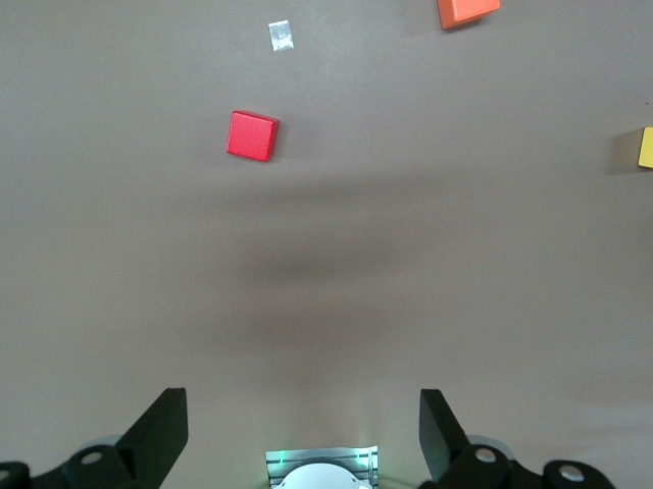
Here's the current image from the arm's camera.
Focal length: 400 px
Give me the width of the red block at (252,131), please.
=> 2.1 inches.
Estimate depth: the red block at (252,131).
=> 17.9 inches.
